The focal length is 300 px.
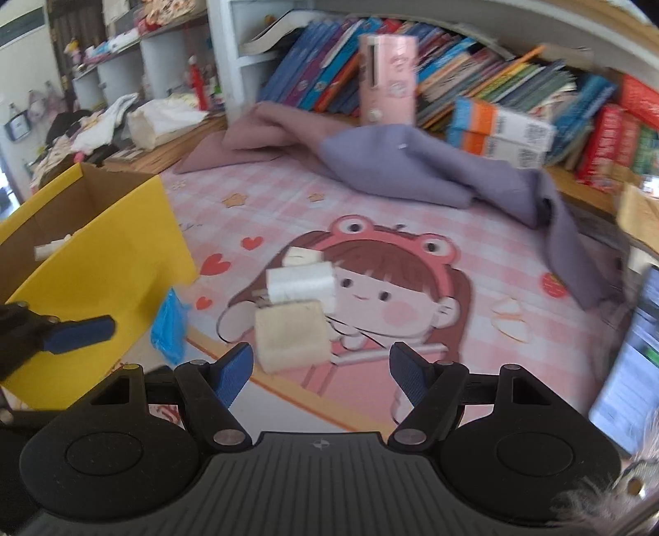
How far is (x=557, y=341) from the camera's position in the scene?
212mm

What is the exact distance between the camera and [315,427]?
192 mm

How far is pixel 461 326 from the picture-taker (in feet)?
0.782

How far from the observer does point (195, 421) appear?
2.36 inches

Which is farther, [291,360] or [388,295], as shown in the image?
[388,295]

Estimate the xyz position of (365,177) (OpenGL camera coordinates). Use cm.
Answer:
(5.9, 12.0, -36.4)

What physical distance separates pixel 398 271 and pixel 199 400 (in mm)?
247

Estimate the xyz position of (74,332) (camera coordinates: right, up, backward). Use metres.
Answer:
(-0.146, -0.035, -0.139)

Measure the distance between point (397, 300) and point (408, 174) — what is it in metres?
0.172

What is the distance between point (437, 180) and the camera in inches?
13.69

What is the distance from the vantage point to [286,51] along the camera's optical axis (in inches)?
20.37

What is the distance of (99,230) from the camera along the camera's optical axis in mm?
186

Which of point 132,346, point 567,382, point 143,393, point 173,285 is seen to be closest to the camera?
point 143,393

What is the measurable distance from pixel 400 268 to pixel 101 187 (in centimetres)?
36.3

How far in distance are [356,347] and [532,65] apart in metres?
0.461

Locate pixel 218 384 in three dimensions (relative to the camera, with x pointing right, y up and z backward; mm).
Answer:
(-33, -37, -94)

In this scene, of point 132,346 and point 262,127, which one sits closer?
point 132,346

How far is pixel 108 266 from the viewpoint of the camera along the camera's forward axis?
202 millimetres

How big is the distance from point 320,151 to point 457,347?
289 mm

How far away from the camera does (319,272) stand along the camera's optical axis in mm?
233

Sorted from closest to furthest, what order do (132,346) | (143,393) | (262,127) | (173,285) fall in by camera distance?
(143,393)
(132,346)
(173,285)
(262,127)

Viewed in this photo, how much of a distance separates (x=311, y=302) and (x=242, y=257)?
122 millimetres

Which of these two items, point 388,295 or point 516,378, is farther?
point 388,295
